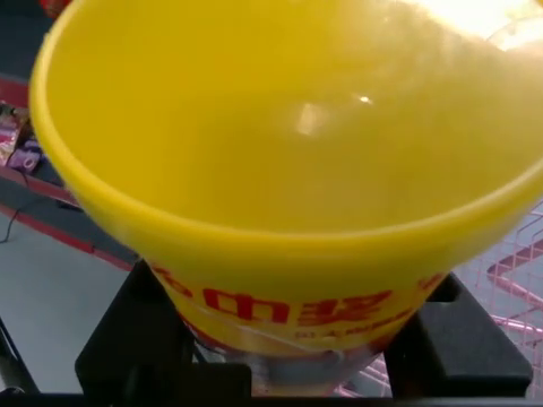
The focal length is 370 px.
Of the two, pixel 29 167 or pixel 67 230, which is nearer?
pixel 29 167

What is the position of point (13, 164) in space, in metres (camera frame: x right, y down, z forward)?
(-0.748, -0.113, 1.027)

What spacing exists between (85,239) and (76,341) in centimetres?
35.9

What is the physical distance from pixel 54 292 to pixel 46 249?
0.198 m

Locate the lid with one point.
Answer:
[308, 124]

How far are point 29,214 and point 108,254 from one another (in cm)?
45.3

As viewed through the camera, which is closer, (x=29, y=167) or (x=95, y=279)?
(x=29, y=167)

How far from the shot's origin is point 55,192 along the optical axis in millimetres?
994

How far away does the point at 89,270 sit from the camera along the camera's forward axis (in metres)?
1.352

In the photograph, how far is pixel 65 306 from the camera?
51.02 inches

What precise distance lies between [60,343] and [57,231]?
1.370 ft

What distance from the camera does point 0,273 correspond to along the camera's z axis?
4.616ft

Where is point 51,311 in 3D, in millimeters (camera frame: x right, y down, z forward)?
(-797, 392, 1295)

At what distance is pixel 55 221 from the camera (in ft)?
4.609

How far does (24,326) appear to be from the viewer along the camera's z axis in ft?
4.211

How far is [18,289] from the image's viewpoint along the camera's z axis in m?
1.359

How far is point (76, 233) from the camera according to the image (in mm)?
1356
